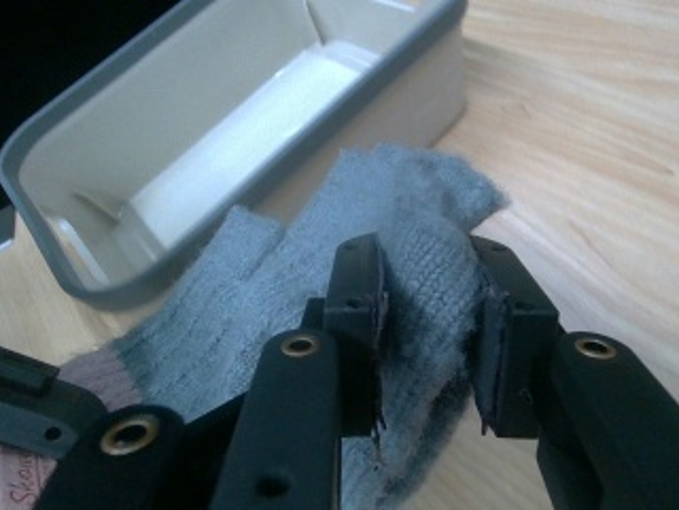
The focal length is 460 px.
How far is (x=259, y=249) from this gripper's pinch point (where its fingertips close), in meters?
0.057

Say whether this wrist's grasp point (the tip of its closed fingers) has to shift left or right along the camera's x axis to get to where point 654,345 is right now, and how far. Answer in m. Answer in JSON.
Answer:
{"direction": "right", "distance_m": 0.127}

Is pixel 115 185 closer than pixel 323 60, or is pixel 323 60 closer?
pixel 115 185

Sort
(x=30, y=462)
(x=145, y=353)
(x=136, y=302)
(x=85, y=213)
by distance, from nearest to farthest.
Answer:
(x=30, y=462) < (x=145, y=353) < (x=136, y=302) < (x=85, y=213)

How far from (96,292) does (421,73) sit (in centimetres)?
19.7

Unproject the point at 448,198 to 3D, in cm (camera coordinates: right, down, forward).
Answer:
(2.7, -1.4, 11.3)

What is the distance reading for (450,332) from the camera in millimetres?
86

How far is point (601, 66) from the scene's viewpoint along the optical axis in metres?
0.294

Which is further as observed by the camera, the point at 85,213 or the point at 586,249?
the point at 85,213

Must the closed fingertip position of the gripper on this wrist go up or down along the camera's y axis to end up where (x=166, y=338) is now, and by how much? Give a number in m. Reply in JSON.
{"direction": "down", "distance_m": 0.019}

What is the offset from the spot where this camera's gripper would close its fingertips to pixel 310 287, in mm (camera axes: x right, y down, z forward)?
(-25, 2, 8)

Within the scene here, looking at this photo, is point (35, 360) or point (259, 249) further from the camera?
point (259, 249)

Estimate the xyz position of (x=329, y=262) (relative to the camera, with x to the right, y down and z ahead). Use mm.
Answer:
(-2, 2, 123)

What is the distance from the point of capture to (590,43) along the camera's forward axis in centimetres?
30.8

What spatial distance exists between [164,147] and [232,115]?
61 millimetres

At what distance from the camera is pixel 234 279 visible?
0.146 meters

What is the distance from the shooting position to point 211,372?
0.402 feet

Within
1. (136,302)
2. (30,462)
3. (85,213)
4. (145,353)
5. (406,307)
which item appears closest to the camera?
(406,307)

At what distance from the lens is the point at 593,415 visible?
0.055 metres

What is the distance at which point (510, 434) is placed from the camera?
7.9cm

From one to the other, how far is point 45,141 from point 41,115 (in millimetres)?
16

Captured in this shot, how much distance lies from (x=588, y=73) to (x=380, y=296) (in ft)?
0.962

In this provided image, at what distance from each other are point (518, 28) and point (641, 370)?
0.349m

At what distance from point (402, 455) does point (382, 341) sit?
2.2cm

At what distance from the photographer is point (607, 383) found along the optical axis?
5.9cm

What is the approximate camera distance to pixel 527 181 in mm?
268

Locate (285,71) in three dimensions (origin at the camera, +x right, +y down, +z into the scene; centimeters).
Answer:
(-4.6, -15.9, 40.3)
